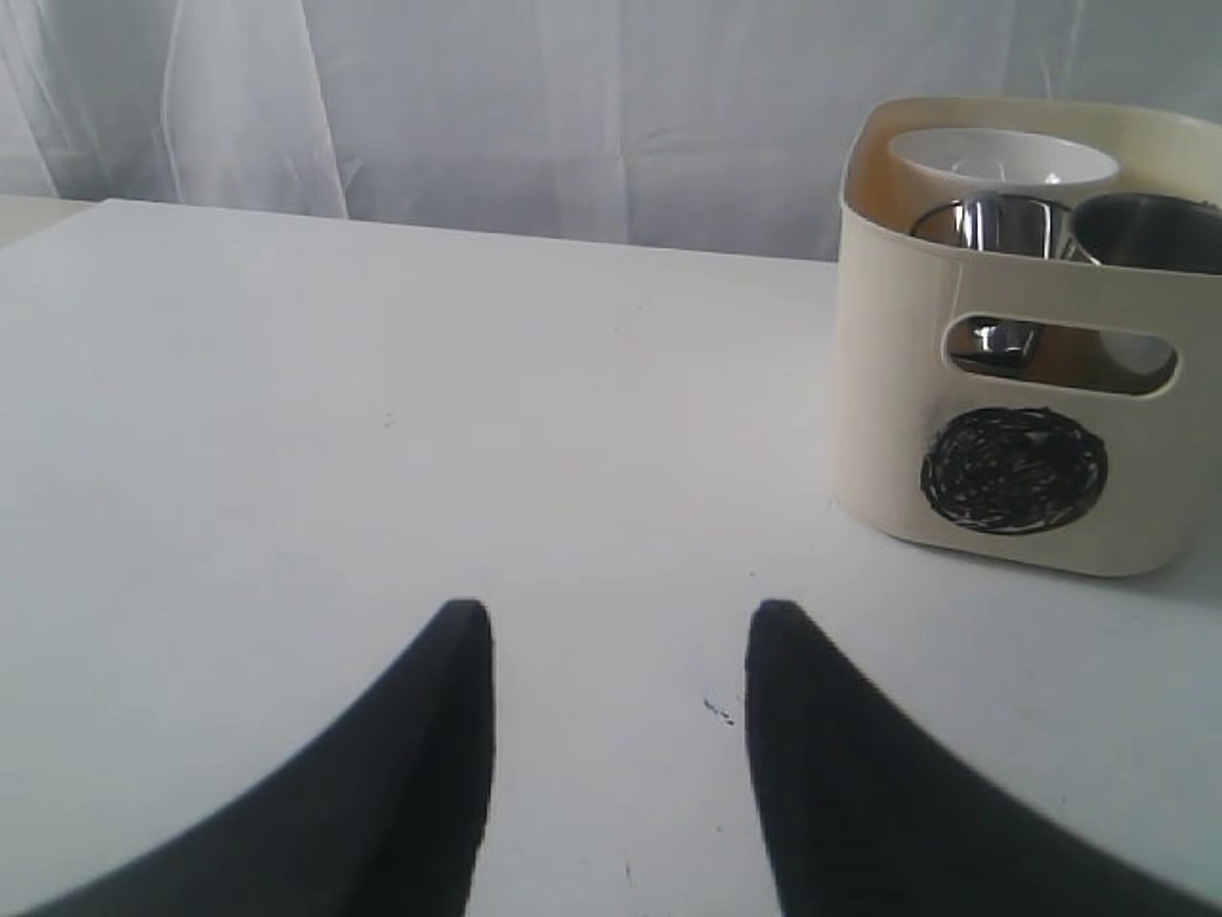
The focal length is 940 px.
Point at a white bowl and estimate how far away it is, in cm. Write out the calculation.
Pixel: (948, 163)
Endpoints: (900, 176), (1107, 156)
Span in pixels = √((1107 - 900)² + (176 - 156)²) = 208 px
True span ≈ 12.9 cm
Distance from the camera = focal length · true span / span in pixels = 940 · 12.9 / 208 = 58.3 cm
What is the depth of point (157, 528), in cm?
46.1
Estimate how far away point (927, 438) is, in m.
0.42
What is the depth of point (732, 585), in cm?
42.8
